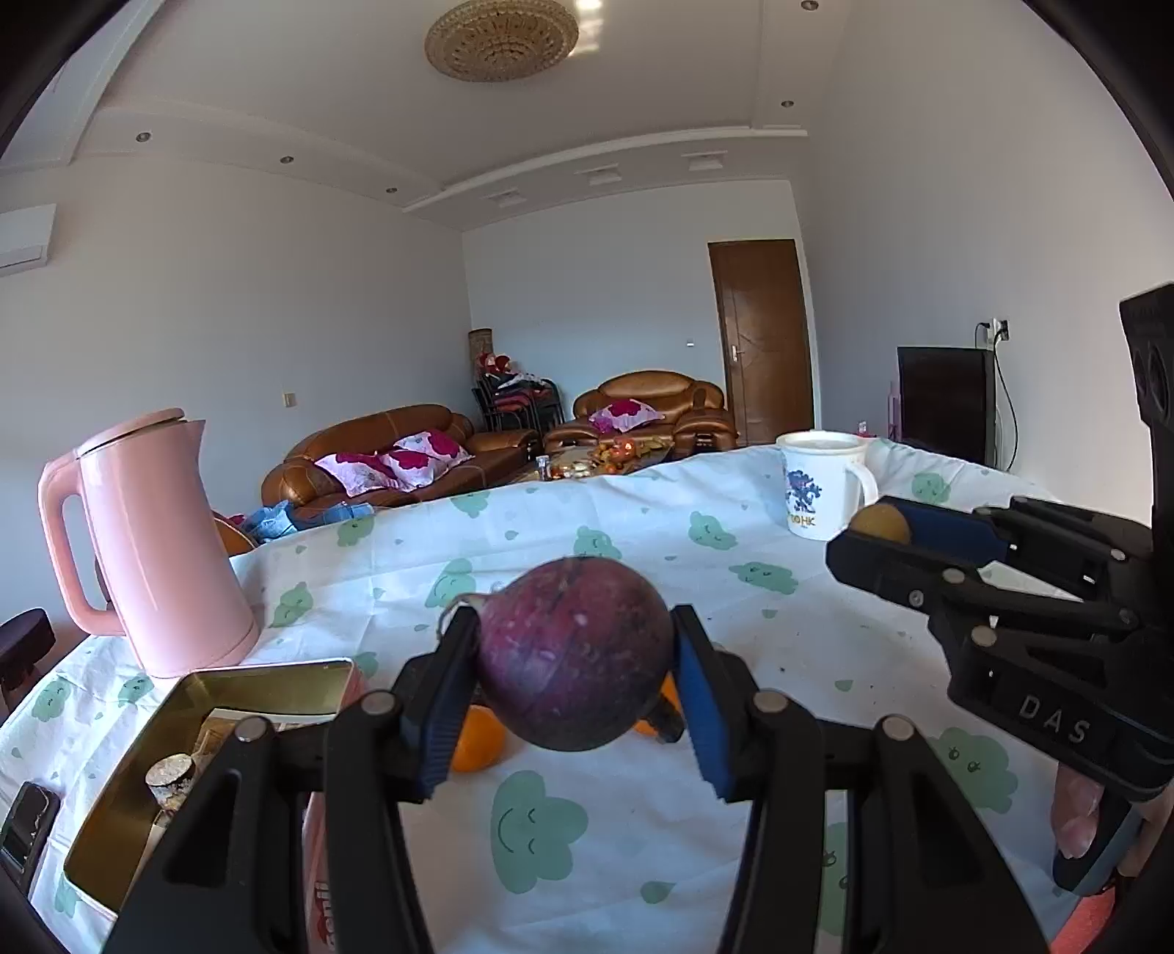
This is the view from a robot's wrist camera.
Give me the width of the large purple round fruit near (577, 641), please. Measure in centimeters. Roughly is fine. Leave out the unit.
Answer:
4
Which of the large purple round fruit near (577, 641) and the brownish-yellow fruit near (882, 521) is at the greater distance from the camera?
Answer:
brownish-yellow fruit
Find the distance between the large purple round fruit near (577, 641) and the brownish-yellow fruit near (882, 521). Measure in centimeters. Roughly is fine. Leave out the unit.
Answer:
11
